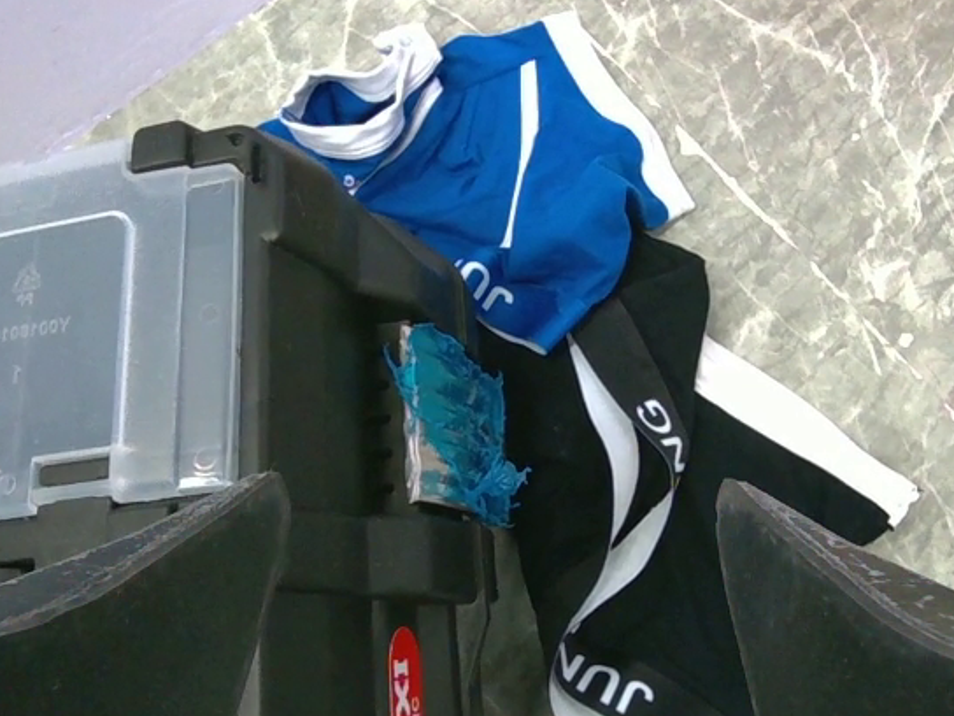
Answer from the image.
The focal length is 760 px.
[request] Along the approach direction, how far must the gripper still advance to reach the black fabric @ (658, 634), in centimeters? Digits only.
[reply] 6.1
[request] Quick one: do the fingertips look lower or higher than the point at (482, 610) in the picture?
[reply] higher
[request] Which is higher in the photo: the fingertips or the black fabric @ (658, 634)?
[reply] the fingertips
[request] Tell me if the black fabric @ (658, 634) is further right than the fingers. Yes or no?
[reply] yes
